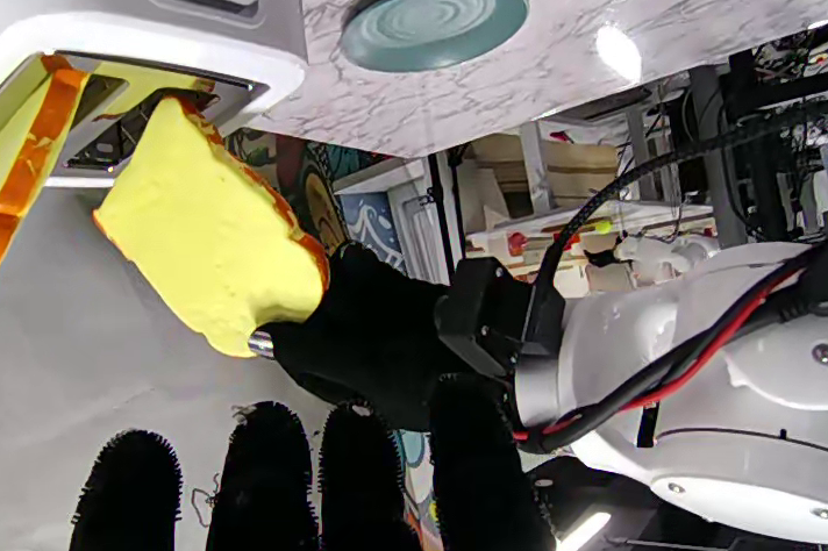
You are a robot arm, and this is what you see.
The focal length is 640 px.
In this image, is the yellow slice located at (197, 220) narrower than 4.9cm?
no
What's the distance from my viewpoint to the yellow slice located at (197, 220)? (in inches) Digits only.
13.2
